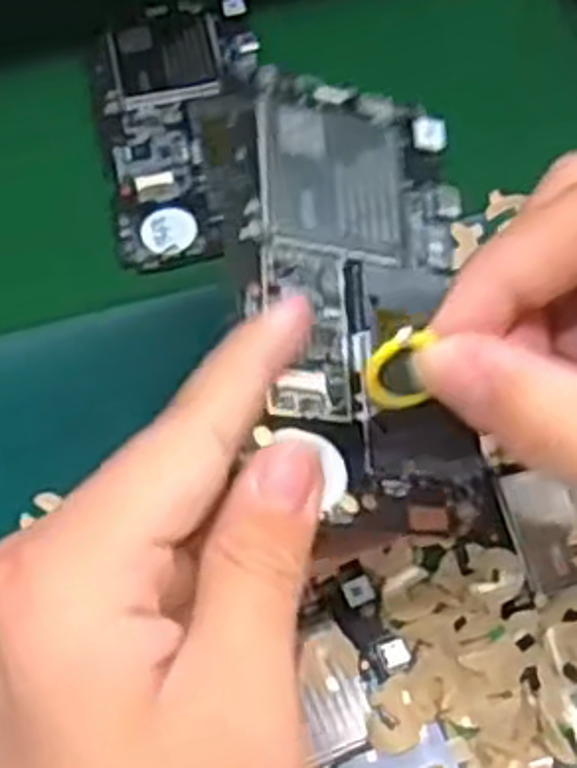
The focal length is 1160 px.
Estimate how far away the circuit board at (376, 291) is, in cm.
30.2
